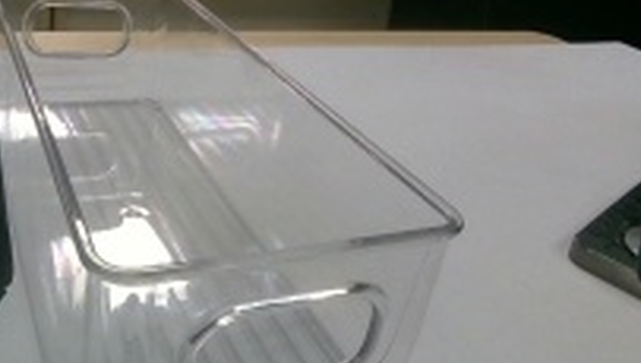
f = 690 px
**How far does the spot at (238, 159) lie from the point of view of this shot, in inches?**
~11.5 inches

**How far does the spot at (172, 235) lie from the point of view of this shot, in inches?**
~10.9 inches

**How far does the spot at (607, 222) lie from the point of view of this shot, in inches?**
~13.4 inches

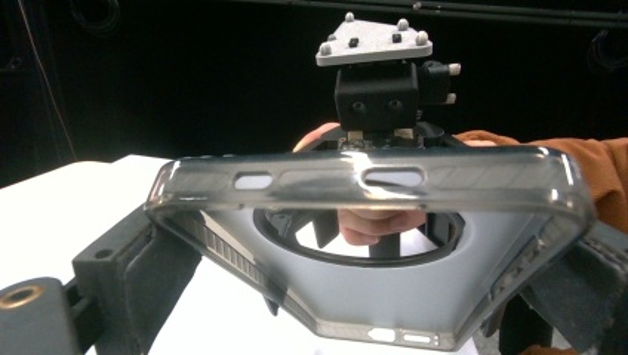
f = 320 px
**How far does the spot at (609, 43) lie from the point of view of this shot, in inches?**
~39.4 inches

**How far does the spot at (224, 82) lie from the point of view of this shot, in inches?**
~48.6 inches

**How far does the spot at (227, 120) lie from the point of view of this shot, in inches?**
~50.6 inches

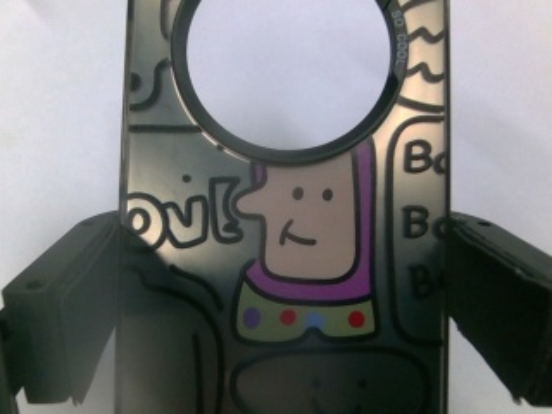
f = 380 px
**How far does the spot at (292, 204) lie from the point of view of this shot, in inches?**
~3.2 inches

**How far does the spot at (209, 159) lie from the point of view of this shot, in inches?**
~3.2 inches

**How far does the spot at (385, 338) lie from the point of view of this shot, in inches?**
~3.2 inches

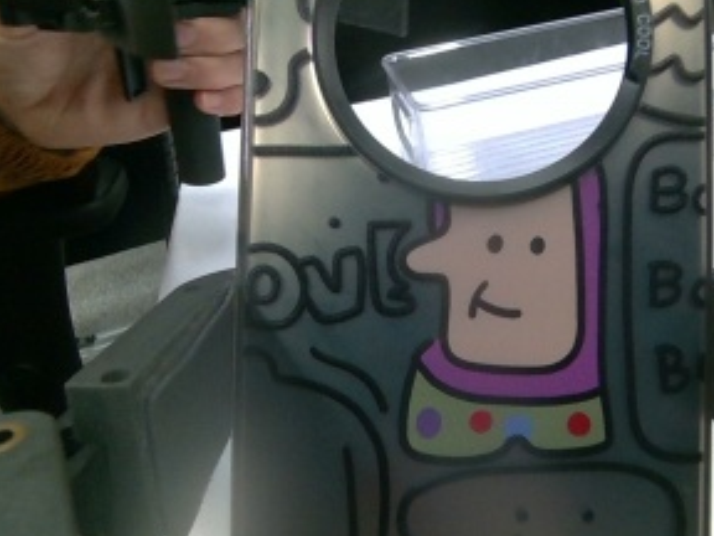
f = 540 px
**How far does the spot at (452, 470) lie from the point of view of this shot, in inches?**
~3.1 inches

**How far does the spot at (207, 110) lie from the point of view of this shot, in inches?**
~10.1 inches

**How far does the spot at (675, 306) lie from the point of view of this shot, in inches?**
~2.9 inches

